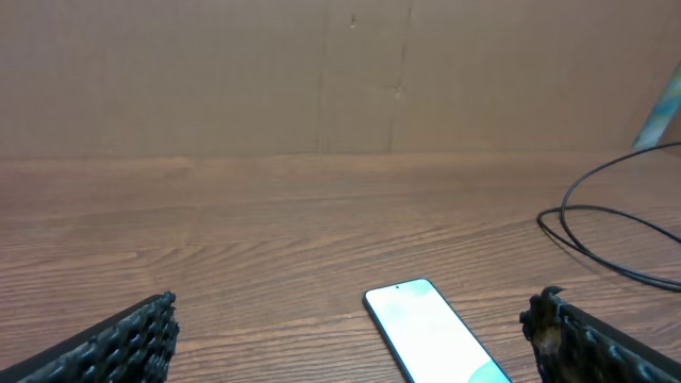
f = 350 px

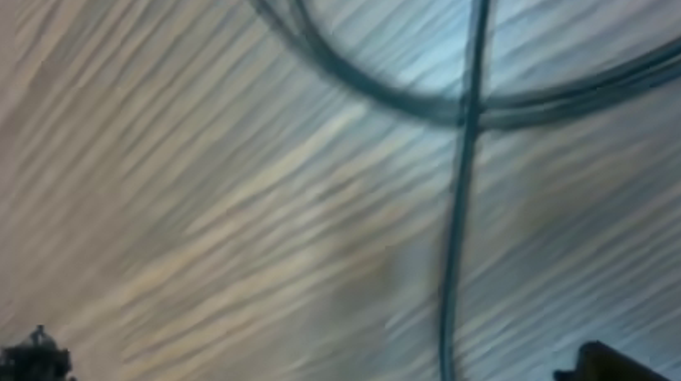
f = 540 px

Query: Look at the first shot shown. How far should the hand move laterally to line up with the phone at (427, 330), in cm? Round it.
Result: right: 8
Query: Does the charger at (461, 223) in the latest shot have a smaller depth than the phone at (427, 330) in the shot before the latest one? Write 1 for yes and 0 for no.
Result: 1
